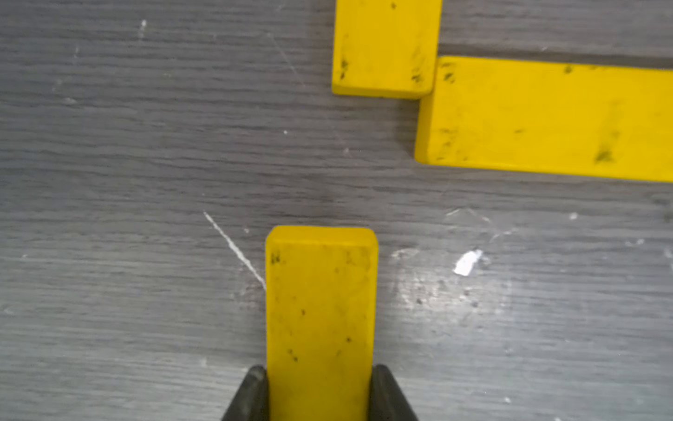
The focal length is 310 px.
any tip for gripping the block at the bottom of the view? grip it squarely by its long sides
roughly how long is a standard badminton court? A badminton court is about 13.4 metres long.
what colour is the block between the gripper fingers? yellow
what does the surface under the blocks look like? It has a streaky, wood-grain look with some scratches and pale scuffs.
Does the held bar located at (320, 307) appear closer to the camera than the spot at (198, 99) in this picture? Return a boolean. True
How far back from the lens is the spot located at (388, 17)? 3.4 in
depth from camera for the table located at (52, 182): 4.0 in
